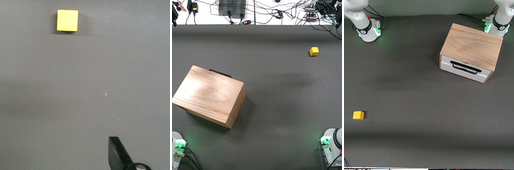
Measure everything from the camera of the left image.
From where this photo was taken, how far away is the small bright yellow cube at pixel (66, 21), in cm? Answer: Approximately 47 cm
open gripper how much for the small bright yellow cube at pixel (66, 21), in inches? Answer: Approximately 2 in
